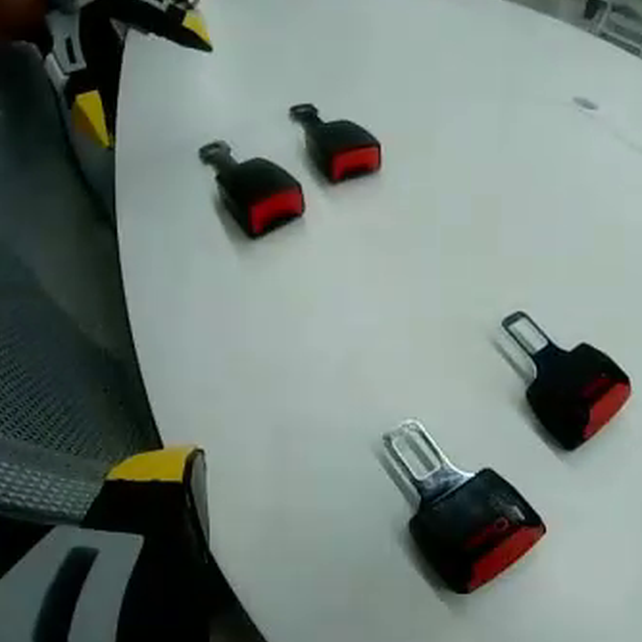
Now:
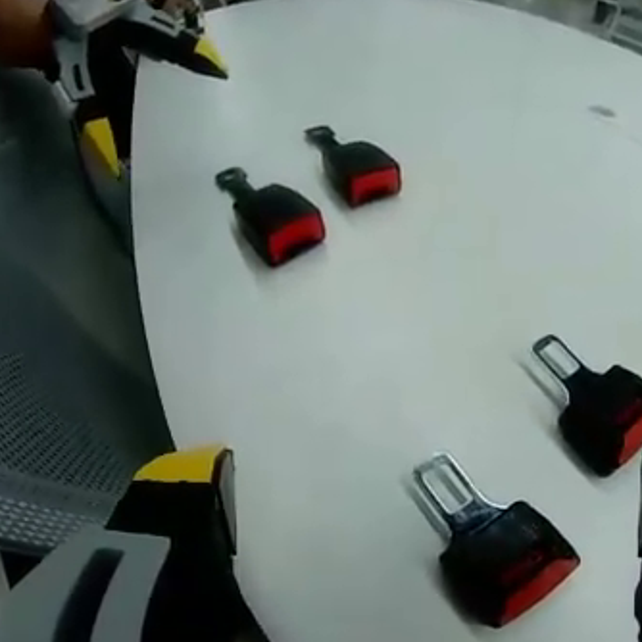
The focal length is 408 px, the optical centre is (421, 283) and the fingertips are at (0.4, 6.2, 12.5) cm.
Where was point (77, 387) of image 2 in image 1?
[58, 352]
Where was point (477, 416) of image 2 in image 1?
[446, 386]
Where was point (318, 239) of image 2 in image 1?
[297, 212]
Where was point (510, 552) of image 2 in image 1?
[477, 518]
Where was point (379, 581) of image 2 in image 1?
[348, 548]
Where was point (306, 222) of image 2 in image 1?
[287, 195]
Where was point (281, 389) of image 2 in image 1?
[256, 355]
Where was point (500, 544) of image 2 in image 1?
[468, 510]
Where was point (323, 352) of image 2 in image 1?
[299, 321]
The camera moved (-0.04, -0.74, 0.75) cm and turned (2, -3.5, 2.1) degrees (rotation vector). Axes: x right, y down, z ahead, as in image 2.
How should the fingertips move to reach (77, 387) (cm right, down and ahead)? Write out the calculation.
In image 1: (58, 352)
Lens distortion: too large to triangulate
Estimated depth ≈ 17.7 cm
Right of the camera ≈ -21.1 cm
Down from the camera ≈ 6.4 cm
From the fingertips = (right, down, depth) - fingertips = (-21.1, 6.4, 17.7) - (0.4, 6.2, 12.5) = (-21.5, 0.2, 5.2) cm
If I closed now, would that point be between the fingertips? no
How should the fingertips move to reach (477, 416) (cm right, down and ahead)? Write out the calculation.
In image 1: (446, 386)
Lens distortion: too large to triangulate
Estimated depth ≈ 21.9 cm
Right of the camera ≈ 3.1 cm
Down from the camera ≈ 7.4 cm
From the fingertips = (right, down, depth) - fingertips = (3.1, 7.4, 21.9) - (0.4, 6.2, 12.5) = (2.7, 1.2, 9.4) cm
If I closed now, would that point be between the fingertips? no
